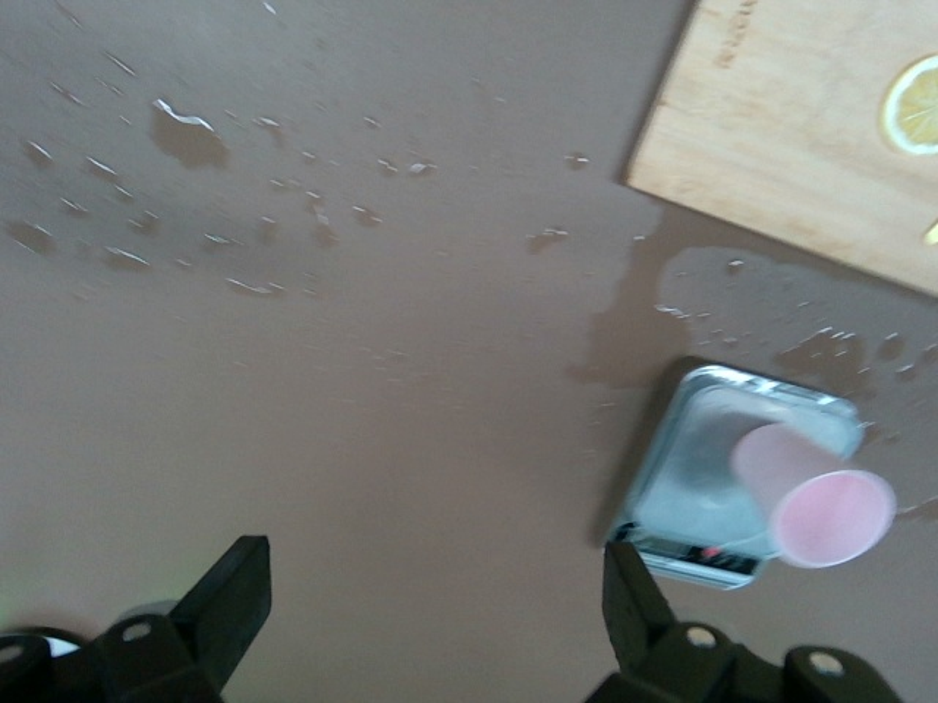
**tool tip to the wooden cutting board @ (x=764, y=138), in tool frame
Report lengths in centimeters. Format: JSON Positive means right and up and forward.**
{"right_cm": 20.1, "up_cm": 18.8, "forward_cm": 22.5}

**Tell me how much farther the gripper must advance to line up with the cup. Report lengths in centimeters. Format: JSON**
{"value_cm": 19.3}

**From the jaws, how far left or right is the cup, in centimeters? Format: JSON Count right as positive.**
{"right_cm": 23.7}

